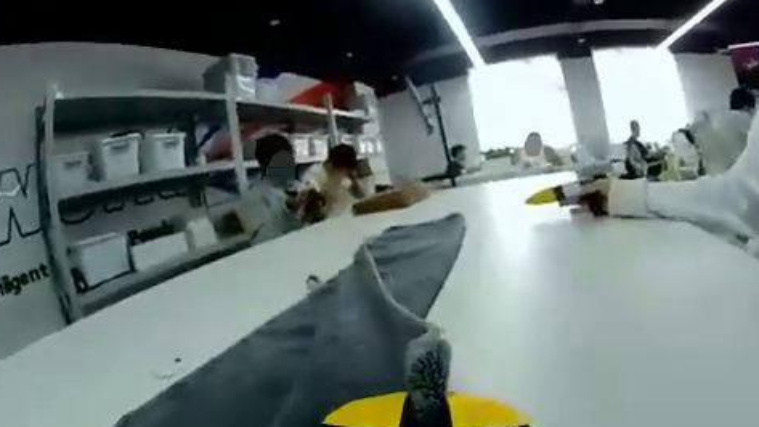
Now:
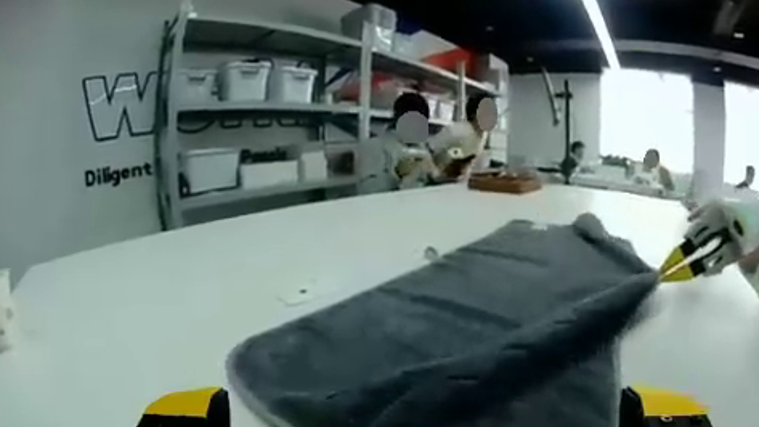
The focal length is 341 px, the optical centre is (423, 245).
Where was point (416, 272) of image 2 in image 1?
[296, 305]
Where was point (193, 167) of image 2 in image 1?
[85, 259]
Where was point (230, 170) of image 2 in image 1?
[121, 255]
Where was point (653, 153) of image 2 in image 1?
[534, 136]
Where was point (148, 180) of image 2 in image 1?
[46, 282]
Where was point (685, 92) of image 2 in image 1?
[554, 70]
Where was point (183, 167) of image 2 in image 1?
[75, 261]
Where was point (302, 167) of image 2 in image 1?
[190, 237]
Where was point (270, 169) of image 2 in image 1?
[159, 245]
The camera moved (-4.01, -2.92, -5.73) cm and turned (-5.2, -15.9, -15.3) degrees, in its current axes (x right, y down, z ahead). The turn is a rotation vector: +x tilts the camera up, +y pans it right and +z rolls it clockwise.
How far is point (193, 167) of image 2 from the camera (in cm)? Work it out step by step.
Same point in image 1: (85, 259)
Lens distortion: too large to triangulate
Depth by eye ≈ 174.9 cm
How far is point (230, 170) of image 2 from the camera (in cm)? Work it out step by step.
Same point in image 1: (121, 255)
Lens distortion: too large to triangulate
Depth by eye ≈ 200.3 cm
